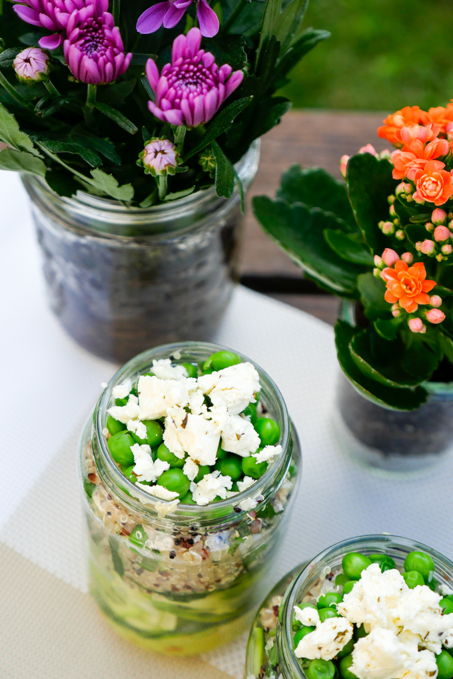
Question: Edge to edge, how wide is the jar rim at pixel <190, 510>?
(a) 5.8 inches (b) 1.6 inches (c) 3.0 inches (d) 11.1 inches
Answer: (c)

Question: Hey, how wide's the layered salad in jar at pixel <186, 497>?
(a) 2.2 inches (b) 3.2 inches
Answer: (b)

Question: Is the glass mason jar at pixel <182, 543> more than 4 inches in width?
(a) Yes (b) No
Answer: (b)

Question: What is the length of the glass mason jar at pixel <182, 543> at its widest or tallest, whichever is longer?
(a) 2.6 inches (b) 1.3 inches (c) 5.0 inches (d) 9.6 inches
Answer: (c)

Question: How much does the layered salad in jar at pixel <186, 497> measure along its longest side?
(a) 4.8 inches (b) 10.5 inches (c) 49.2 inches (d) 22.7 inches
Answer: (a)

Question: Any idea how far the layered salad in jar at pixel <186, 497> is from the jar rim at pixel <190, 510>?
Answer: 0.3 inches

